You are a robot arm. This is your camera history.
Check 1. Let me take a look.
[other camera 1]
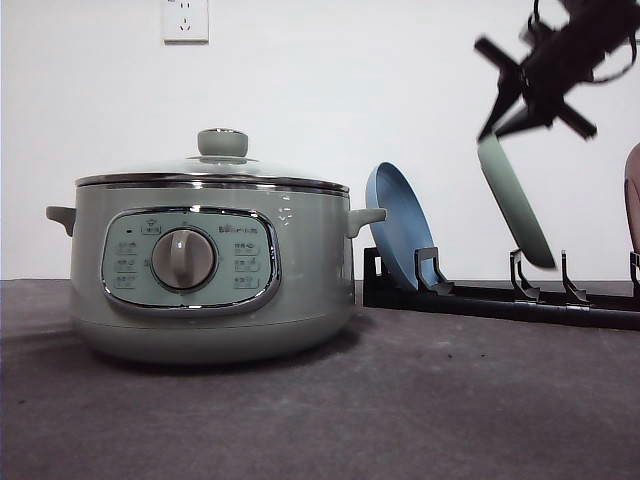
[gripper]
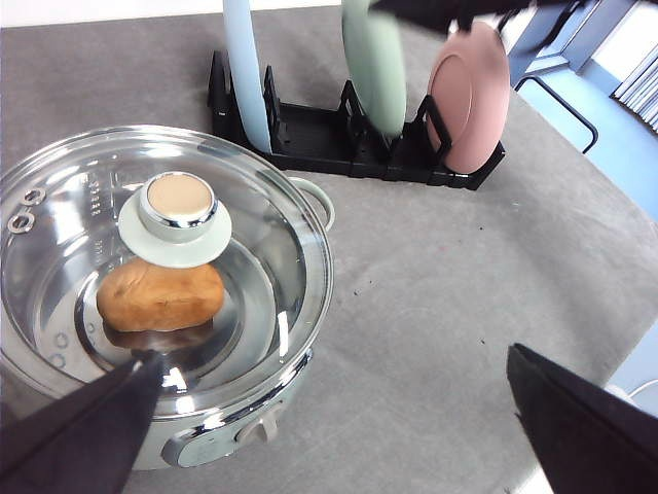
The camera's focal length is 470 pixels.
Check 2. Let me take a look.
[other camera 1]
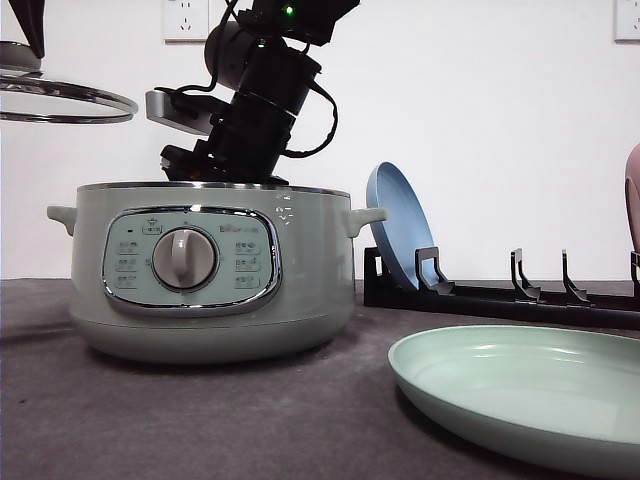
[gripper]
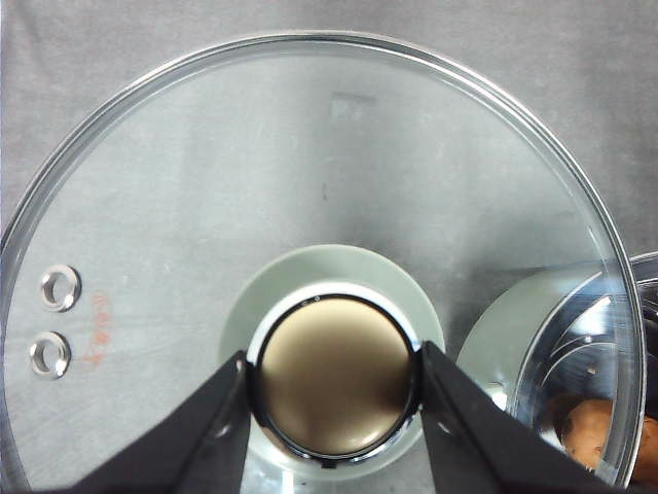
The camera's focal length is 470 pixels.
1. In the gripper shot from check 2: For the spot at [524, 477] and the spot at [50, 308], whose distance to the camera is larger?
the spot at [50, 308]
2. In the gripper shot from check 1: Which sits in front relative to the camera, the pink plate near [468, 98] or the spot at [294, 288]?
the spot at [294, 288]
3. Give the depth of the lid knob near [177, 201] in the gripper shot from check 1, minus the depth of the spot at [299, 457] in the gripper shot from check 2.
18.1 cm
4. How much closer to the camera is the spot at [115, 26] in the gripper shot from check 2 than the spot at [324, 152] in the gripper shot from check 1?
19.3 cm
